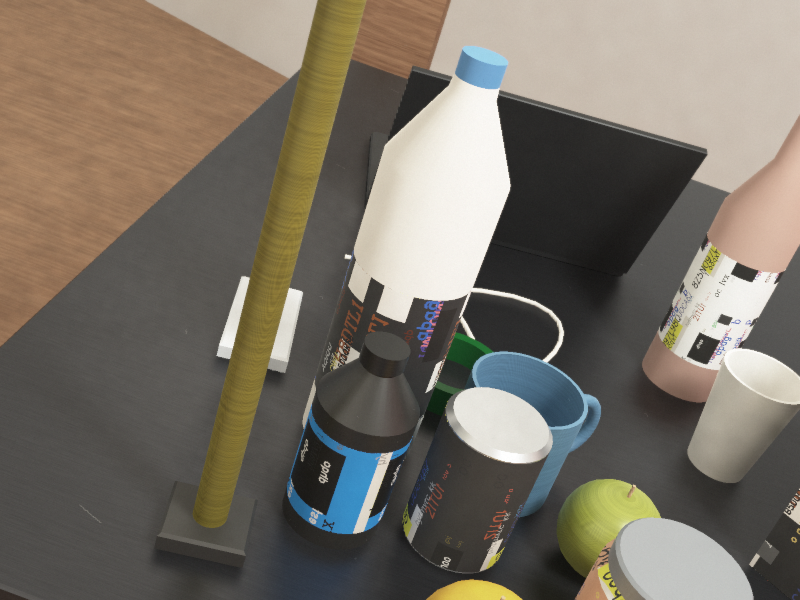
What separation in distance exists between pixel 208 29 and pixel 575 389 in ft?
11.838

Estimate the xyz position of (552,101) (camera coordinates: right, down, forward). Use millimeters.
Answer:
(509, -663, 3332)

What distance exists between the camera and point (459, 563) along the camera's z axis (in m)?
0.671

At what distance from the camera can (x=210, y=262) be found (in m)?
0.924

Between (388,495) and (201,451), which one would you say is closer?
(388,495)

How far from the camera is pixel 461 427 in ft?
2.084

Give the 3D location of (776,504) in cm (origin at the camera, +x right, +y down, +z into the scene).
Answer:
(32.3, 17.6, 85.7)

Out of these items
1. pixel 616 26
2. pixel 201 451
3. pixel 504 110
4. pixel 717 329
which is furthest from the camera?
pixel 616 26

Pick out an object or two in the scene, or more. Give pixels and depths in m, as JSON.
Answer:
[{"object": "cup", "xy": [743, 414], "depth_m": 0.819}]

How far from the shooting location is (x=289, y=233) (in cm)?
52.3

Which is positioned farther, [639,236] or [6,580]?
[639,236]

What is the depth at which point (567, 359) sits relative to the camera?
960 millimetres

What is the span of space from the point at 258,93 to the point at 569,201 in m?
2.790

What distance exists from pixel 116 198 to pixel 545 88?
145.7 centimetres

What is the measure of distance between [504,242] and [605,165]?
0.154m

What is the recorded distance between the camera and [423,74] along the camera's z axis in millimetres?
958

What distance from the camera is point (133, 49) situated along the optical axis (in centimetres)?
369.6

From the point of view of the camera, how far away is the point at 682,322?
934 mm
